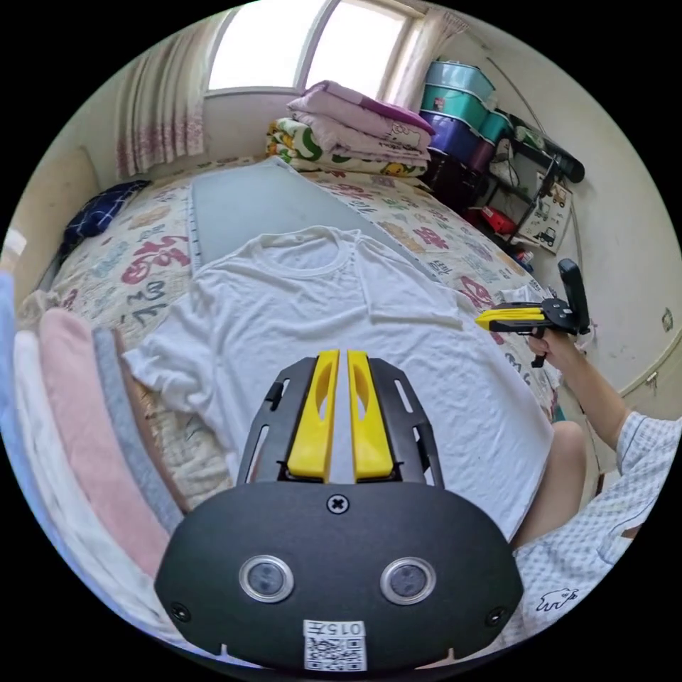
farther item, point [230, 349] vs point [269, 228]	Point [269, 228].
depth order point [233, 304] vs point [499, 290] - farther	Point [499, 290].
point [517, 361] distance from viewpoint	43.7 cm.
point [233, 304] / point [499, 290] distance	84.1 cm.
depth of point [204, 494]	18.4 cm.
